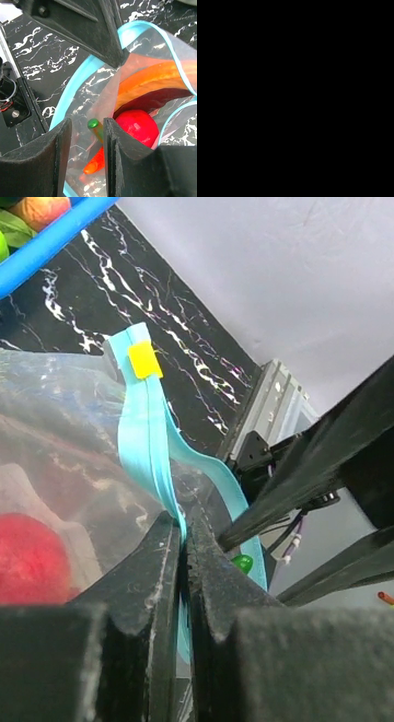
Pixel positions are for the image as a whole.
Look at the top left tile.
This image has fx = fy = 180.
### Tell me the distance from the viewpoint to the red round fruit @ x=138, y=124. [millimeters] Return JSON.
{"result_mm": 260}

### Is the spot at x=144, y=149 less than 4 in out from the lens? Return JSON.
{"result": true}

